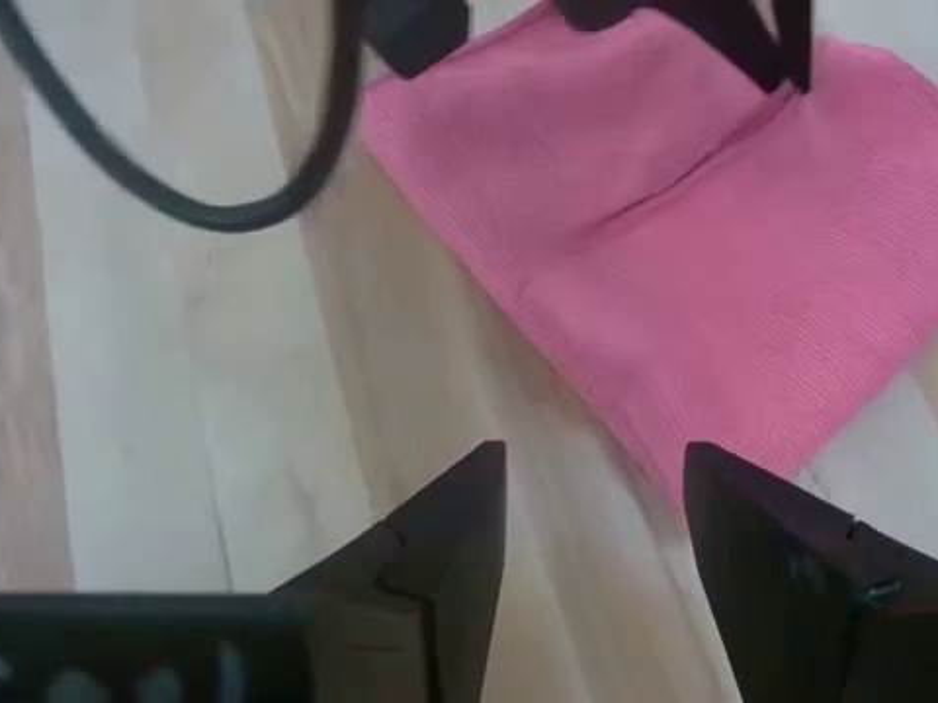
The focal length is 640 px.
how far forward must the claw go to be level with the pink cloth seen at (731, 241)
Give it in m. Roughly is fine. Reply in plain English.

The approach-axis offset between the TCP and the pink cloth seen at (731, 241) is 0.12 meters.

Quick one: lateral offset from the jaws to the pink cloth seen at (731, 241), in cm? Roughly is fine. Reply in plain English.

The side-to-side move that centers the gripper on the pink cloth seen at (731, 241) is 5 centimeters to the right.

